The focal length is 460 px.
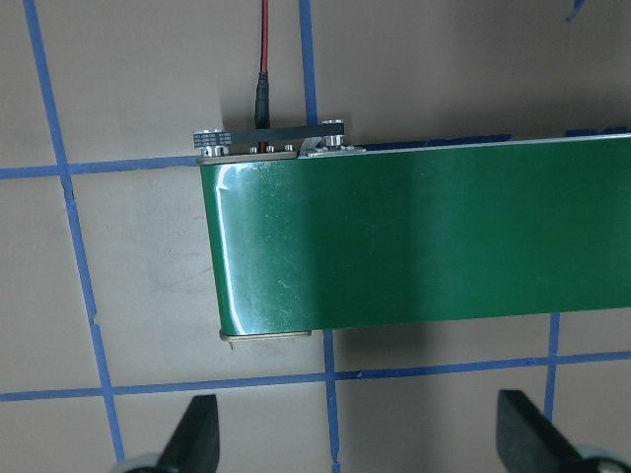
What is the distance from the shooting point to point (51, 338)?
47.4cm

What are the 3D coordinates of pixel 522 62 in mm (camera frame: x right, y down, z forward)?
(186, -161, 417)

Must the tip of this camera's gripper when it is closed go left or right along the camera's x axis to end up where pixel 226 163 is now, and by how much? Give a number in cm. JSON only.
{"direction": "left", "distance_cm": 8.5}

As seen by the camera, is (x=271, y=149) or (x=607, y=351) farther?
(x=607, y=351)

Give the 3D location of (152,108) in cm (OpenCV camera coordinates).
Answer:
(-15.2, -11.9, 41.9)

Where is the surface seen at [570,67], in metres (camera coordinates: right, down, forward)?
(0.232, -0.157, 0.419)

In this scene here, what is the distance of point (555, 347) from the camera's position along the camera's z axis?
490 mm

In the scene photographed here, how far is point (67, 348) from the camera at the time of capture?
1.566 ft

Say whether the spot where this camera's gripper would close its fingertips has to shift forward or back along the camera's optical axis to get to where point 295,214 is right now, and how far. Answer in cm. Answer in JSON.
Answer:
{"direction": "forward", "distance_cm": 21.4}

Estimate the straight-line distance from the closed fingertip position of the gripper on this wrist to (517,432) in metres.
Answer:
0.05

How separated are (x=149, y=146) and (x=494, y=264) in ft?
1.08

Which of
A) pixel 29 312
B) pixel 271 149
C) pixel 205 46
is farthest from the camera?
pixel 29 312

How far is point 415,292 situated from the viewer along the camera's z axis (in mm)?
391

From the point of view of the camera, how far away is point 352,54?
411 mm

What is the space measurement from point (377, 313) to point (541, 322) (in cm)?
20.6

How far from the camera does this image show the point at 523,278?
0.39 meters

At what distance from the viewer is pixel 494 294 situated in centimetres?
39.3

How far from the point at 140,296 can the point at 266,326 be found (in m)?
0.15

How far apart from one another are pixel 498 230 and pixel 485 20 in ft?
0.62

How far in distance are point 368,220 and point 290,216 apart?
64 millimetres

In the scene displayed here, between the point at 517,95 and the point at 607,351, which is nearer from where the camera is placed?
the point at 517,95

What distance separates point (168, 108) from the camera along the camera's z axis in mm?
419

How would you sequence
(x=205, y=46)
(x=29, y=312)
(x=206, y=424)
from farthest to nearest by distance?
1. (x=29, y=312)
2. (x=205, y=46)
3. (x=206, y=424)

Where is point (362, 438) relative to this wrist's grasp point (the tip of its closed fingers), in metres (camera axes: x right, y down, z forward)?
(0.037, 0.167, 0.353)

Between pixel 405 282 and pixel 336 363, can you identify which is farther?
pixel 336 363

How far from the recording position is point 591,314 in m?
0.48

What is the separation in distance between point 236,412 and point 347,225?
10.36 inches
